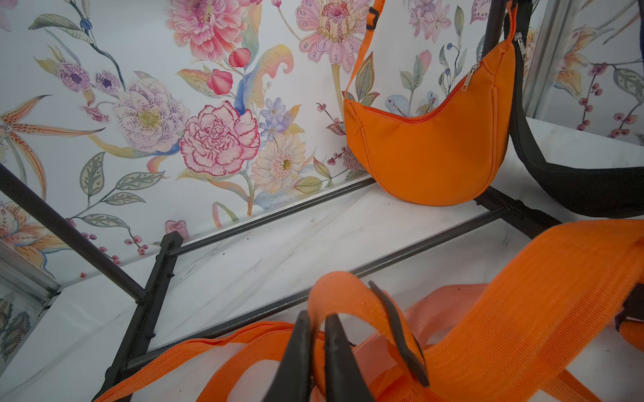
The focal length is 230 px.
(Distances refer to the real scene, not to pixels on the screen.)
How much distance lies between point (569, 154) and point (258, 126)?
598mm

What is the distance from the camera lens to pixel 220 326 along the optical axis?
29.9cm

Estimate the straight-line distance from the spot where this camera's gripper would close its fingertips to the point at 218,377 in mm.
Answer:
218

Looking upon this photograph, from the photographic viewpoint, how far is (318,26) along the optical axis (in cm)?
40.1

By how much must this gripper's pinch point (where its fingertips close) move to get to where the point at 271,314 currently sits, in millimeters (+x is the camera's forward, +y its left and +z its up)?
(208, 64, -99)

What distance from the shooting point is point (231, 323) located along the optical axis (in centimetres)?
30.1

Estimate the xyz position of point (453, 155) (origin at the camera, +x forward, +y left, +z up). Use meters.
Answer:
(0.351, -0.209, 0.059)

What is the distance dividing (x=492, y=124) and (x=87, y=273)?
2.611ft

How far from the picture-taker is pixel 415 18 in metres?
0.44

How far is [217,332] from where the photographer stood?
0.966 ft

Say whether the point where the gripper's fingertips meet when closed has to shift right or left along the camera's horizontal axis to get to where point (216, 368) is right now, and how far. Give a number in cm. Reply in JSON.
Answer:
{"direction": "left", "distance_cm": 12.3}

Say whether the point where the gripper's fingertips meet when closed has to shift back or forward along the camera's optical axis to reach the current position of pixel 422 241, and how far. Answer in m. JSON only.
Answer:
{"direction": "forward", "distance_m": 0.242}

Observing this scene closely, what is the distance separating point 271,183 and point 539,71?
0.68 meters

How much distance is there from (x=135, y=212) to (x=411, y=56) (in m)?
0.64

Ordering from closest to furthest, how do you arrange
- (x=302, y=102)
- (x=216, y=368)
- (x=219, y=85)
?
(x=216, y=368) < (x=219, y=85) < (x=302, y=102)

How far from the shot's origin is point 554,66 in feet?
1.71

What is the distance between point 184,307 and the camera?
346 millimetres

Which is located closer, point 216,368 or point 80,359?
point 216,368

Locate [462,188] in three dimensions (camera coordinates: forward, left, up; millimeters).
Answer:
(351, -223, 12)

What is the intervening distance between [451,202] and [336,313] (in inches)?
14.05

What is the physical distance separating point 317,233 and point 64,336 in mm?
425

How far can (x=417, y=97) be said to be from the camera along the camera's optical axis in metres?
0.52

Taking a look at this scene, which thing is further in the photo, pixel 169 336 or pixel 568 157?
pixel 568 157

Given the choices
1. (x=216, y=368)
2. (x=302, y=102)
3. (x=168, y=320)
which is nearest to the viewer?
(x=216, y=368)

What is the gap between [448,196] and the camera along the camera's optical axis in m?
0.37

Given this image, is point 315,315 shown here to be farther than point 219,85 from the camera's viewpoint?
No

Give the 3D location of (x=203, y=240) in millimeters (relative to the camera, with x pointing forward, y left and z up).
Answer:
(443, 227, -81)
